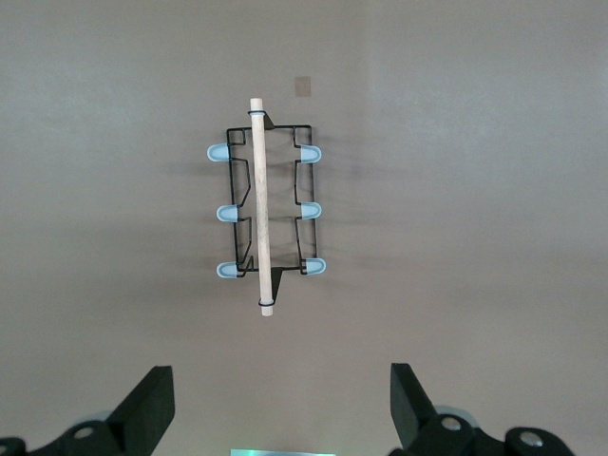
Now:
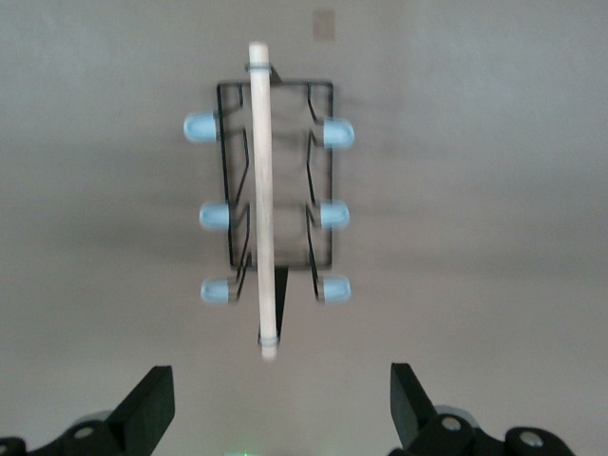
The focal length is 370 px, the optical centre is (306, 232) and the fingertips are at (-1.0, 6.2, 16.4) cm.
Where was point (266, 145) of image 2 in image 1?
[262, 161]
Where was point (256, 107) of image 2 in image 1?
[255, 137]
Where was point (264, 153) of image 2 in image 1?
[261, 165]
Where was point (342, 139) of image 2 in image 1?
[313, 156]
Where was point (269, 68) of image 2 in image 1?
[264, 112]
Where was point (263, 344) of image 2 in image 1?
[262, 304]
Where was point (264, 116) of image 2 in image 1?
[261, 142]
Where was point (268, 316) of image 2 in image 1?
[265, 282]
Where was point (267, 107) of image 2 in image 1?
[263, 137]
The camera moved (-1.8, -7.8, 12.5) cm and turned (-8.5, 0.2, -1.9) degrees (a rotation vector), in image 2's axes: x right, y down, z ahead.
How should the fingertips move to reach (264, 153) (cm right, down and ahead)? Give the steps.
In image 1: (261, 165)
Lens distortion: small
Without the rotation = (261, 165) rotated by (8.5, -0.2, 1.9) degrees = (261, 105)
Parallax in y = 105 - 153 = -48 px
Pixels from centre = 105 - 232 = -127 px
Depth = (focal length * move down - pixels from centre * move ahead) / parallax = (370 * (-7.8) - (-127) * 12.5) / (-48) = (-2886 - (-1587.5)) / (-48) = -1298.5 / (-48) = 27.1 cm
Right of the camera = (x - centre x) * depth / focal length = (264 - 306) * 27.1 / 370 = -3.1 cm
Down from the camera = (y - centre y) * depth / focal length = (153 - 232) * 27.1 / 370 = -5.8 cm
Offset = (right, down, depth) - fingertips = (-3.1, -5.8, 27.1) - (-1.0, 6.2, 16.4) = (-2.1, -12.0, 10.7) cm
Would the fingertips close on that exact spot? no
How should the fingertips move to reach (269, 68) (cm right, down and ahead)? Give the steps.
In image 1: (264, 112)
Lens distortion: small
Without the rotation = (264, 112) rotated by (8.5, -0.2, 1.9) degrees = (265, 46)
Parallax in y = 46 - 68 = -22 px
Pixels from centre = 46 - 232 = -186 px
Depth = (focal length * move down - pixels from centre * move ahead) / parallax = (370 * (-7.8) - (-186) * 12.5) / (-22) = (-2886 - (-2325)) / (-22) = -561 / (-22) = 25.5 cm
Right of the camera = (x - centre x) * depth / focal length = (269 - 306) * 25.5 / 370 = -2.5 cm
Down from the camera = (y - centre y) * depth / focal length = (68 - 232) * 25.5 / 370 = -11.3 cm
Offset = (right, down, depth) - fingertips = (-2.5, -11.3, 25.5) - (-1.0, 6.2, 16.4) = (-1.5, -17.5, 9.1) cm
Would the fingertips close on that exact spot? no
